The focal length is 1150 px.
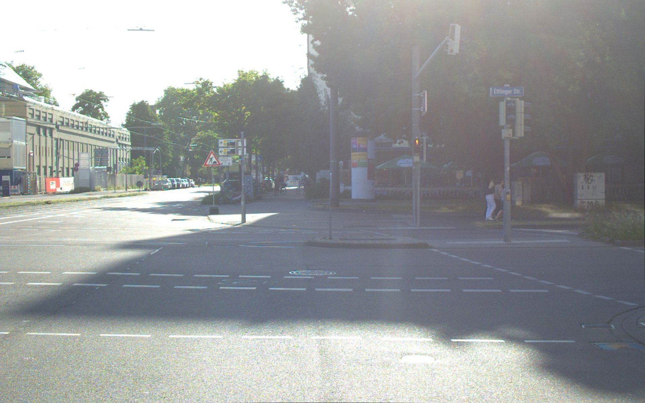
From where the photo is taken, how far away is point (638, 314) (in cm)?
1398

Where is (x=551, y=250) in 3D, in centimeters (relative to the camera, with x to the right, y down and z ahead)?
(471, 108, 2346)

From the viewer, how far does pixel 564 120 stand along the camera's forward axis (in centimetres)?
4320

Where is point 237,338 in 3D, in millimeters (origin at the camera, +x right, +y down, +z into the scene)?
(-822, 1388, 11430)

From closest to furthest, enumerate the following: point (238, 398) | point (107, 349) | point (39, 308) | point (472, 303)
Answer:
1. point (238, 398)
2. point (107, 349)
3. point (39, 308)
4. point (472, 303)

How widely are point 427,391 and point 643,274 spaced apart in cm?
1117

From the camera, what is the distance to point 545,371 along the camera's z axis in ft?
32.3

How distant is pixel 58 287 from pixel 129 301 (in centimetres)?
185

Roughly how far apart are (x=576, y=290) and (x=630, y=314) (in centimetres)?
270

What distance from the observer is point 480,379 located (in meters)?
9.29

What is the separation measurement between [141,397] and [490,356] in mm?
3654

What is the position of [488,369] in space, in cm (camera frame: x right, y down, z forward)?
(143, 146, 981)

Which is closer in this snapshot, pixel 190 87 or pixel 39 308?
pixel 39 308

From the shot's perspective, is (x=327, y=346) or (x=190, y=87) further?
(x=190, y=87)

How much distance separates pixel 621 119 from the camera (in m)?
43.4

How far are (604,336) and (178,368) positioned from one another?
482 cm

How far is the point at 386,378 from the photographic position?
367 inches

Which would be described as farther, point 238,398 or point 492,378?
point 492,378

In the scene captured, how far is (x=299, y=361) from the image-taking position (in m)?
10.1

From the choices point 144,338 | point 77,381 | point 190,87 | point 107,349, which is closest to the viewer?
point 77,381

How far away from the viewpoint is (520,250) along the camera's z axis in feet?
77.1

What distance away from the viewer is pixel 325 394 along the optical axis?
8.52m

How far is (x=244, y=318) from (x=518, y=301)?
416cm
